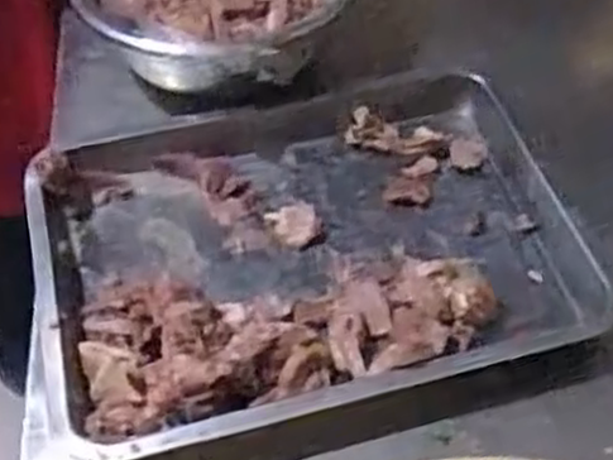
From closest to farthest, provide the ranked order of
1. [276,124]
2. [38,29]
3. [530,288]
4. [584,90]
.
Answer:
[530,288], [276,124], [584,90], [38,29]

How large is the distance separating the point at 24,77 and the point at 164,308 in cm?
59.6

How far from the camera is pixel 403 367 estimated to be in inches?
24.20

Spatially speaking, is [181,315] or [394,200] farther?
[394,200]

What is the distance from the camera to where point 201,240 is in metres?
0.743

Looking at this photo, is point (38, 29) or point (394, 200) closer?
point (394, 200)

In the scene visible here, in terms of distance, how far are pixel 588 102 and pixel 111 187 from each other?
0.440 m

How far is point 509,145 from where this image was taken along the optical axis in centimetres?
77.1

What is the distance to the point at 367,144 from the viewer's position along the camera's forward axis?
2.609 feet

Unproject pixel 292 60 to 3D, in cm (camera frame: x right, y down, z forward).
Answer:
(-1.1, -13.4, 75.4)

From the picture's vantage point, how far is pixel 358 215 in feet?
2.468

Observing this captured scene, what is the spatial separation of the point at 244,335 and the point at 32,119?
629 mm

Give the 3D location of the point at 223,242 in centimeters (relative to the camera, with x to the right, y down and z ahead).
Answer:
(-6.4, 0.9, 74.1)

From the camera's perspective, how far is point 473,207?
76.2 centimetres

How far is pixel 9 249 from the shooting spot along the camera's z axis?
1.170 meters

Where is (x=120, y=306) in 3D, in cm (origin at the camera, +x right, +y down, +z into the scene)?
(-12.7, 5.2, 66.1)

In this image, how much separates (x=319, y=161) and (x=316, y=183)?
0.028m

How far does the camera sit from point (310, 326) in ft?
2.233

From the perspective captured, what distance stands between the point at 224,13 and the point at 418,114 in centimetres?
19.4

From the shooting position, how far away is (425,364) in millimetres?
615

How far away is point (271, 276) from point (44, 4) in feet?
1.744

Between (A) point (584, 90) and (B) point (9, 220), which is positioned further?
(B) point (9, 220)

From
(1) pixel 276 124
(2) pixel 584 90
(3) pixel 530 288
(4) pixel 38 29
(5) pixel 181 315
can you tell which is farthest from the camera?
(4) pixel 38 29
